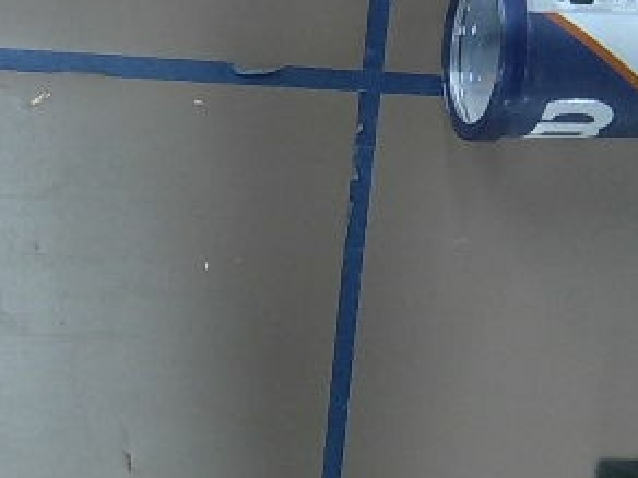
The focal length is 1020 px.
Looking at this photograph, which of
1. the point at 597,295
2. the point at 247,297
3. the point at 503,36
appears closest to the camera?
the point at 503,36

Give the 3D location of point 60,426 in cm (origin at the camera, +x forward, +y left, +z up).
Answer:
(48.6, 12.5, -9.1)

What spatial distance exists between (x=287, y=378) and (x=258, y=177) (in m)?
0.10

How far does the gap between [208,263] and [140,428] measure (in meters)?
0.09

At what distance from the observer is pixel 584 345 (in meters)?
0.52

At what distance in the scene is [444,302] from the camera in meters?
0.51

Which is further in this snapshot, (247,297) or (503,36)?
(247,297)

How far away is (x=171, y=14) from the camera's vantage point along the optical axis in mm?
450

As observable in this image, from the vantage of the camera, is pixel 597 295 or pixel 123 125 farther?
pixel 597 295

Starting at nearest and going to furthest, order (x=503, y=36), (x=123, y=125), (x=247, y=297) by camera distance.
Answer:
(x=503, y=36) → (x=123, y=125) → (x=247, y=297)

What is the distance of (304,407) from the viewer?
50.6 cm

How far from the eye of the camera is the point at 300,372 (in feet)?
1.64

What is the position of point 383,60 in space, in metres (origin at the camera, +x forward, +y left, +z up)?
(0.473, -0.029, 0.082)

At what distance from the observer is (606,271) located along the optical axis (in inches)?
20.34

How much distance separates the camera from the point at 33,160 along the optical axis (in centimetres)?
45.4

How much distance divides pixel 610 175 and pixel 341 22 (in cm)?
15.1

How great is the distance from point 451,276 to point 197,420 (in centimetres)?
14.2

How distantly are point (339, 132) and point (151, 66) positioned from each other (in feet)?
0.30

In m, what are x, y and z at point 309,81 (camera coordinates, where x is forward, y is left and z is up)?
(0.469, 0.005, 0.072)

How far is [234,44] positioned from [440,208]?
0.410 feet

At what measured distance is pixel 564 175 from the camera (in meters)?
0.50

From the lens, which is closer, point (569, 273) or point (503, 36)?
point (503, 36)

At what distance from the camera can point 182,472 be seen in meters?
0.50
